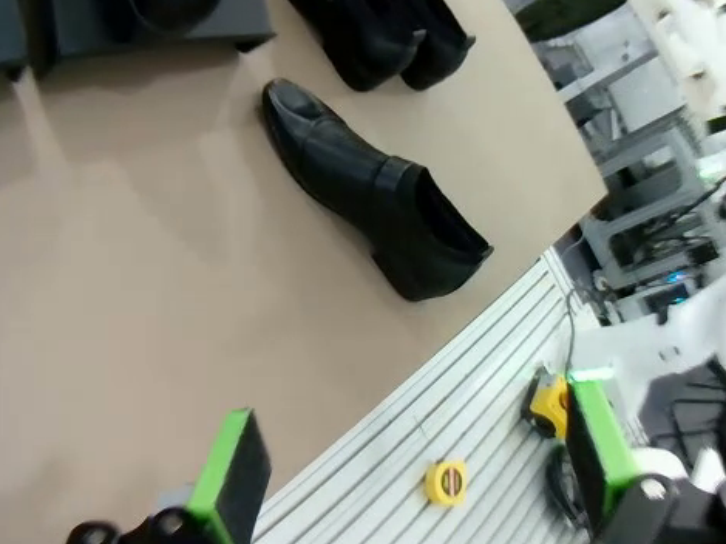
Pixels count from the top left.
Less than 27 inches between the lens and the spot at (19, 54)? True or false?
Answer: True.
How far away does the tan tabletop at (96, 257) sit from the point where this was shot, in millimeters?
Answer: 396 millimeters, roughly.
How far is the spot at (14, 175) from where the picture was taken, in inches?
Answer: The depth is 14.4 inches.
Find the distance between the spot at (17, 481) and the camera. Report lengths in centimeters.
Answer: It's roughly 30.8 centimeters from the lens.
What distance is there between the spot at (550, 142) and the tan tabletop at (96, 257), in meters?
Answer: Best guess: 0.774 meters.
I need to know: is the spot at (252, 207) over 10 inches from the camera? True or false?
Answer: True.
